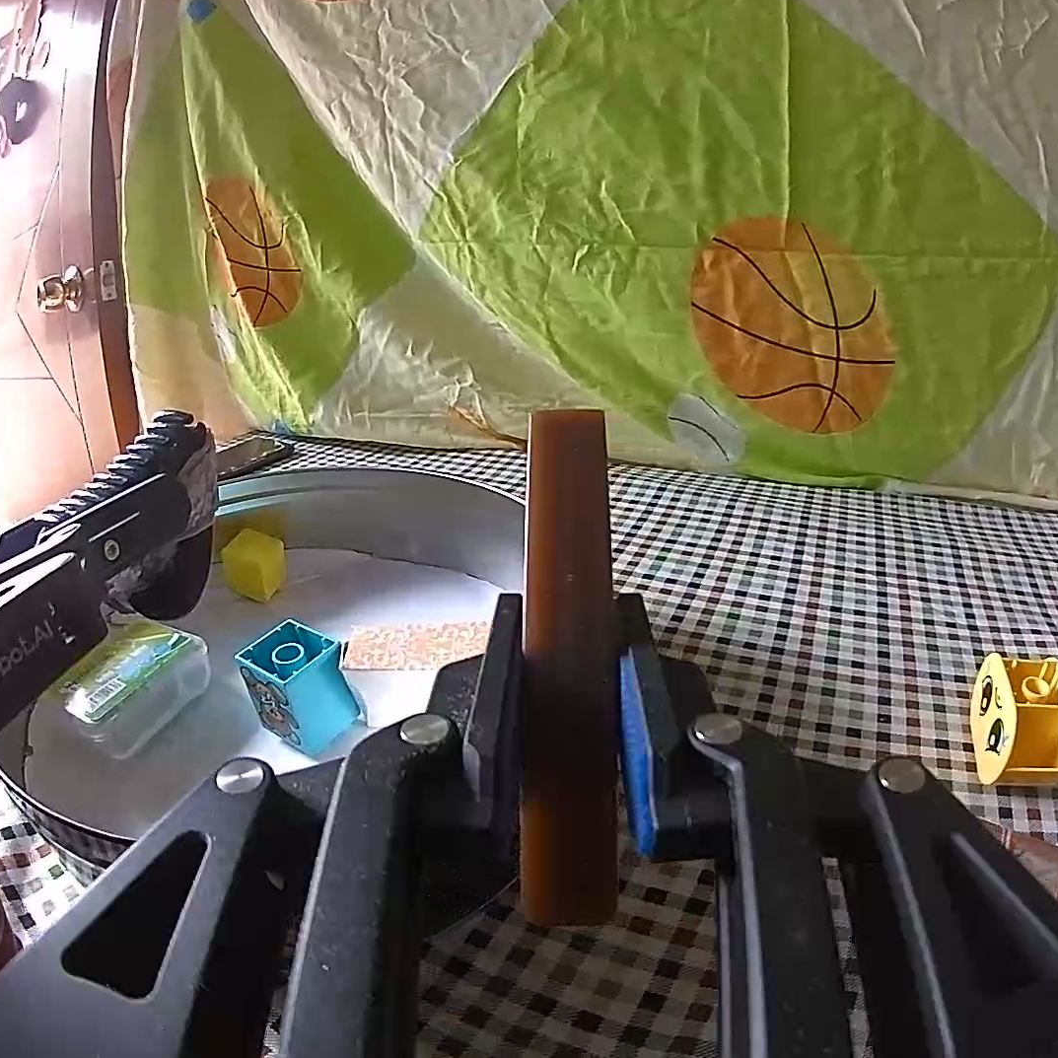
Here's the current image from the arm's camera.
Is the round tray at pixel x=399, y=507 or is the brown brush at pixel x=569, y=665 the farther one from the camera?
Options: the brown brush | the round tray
the round tray
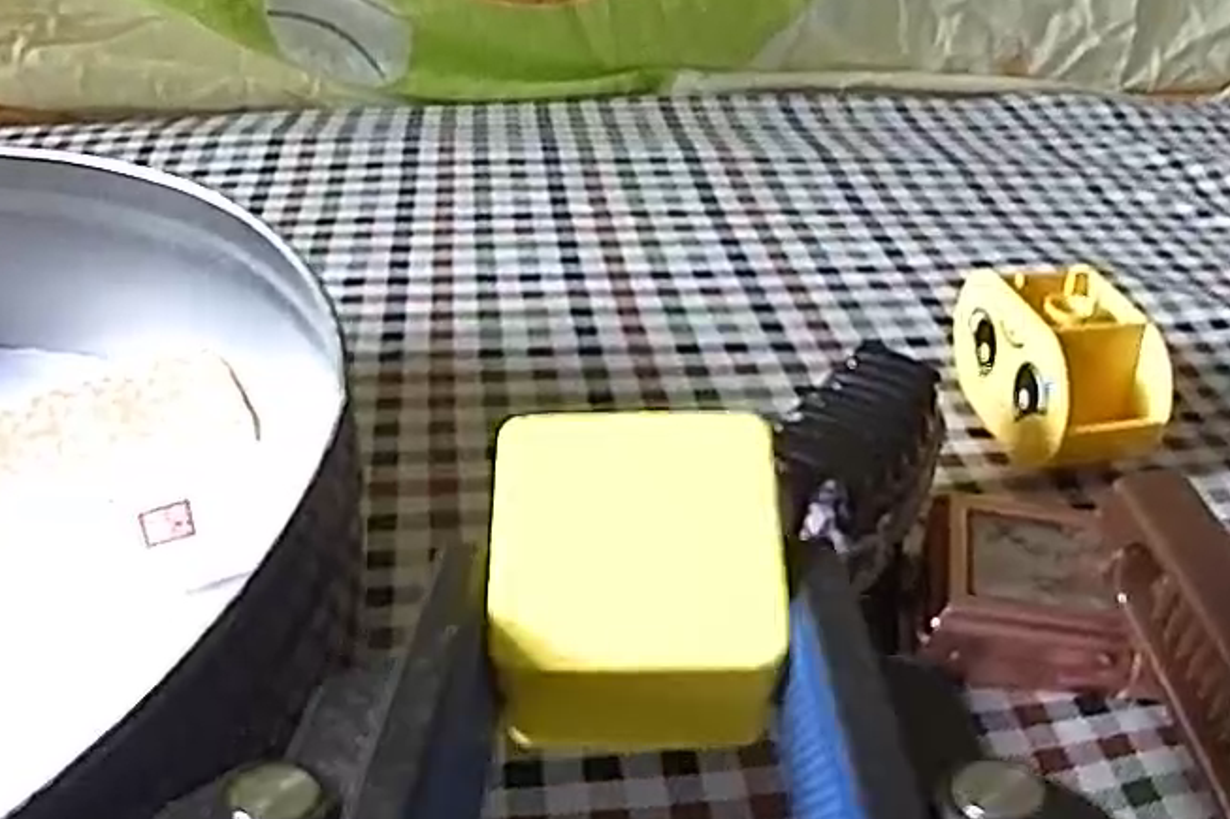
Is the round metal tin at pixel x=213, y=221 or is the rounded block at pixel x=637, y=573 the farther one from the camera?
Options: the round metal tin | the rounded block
the round metal tin
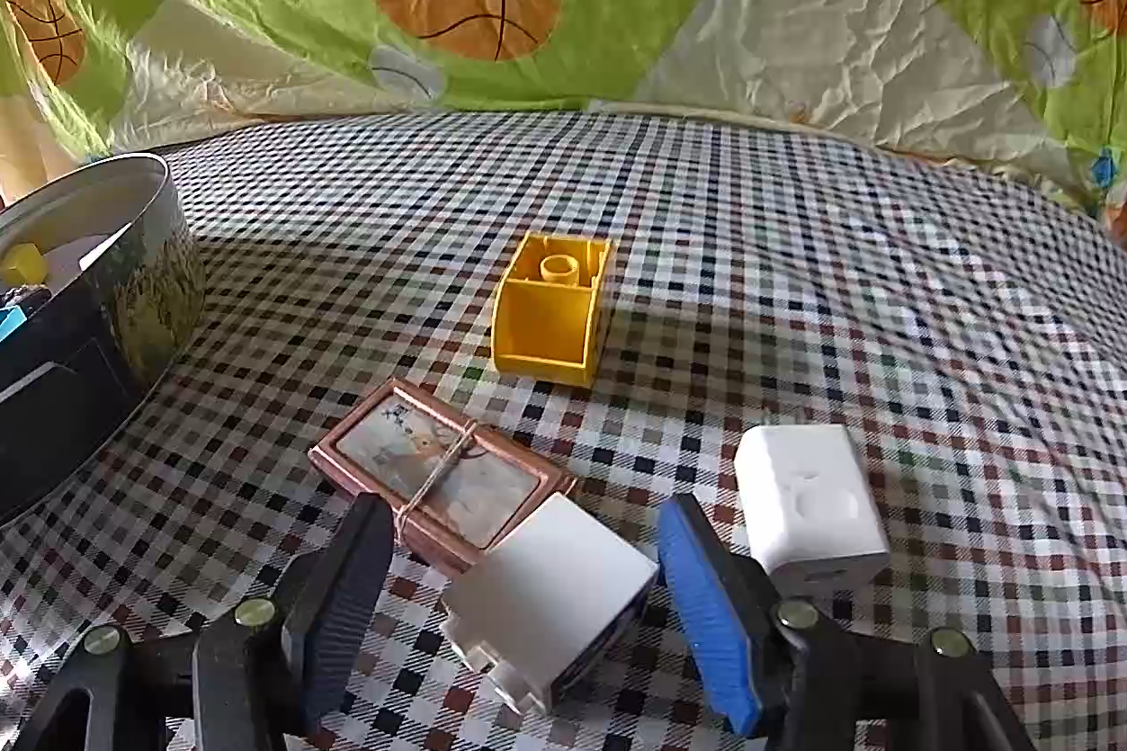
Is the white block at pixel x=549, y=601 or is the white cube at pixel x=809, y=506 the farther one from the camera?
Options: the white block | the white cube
the white cube
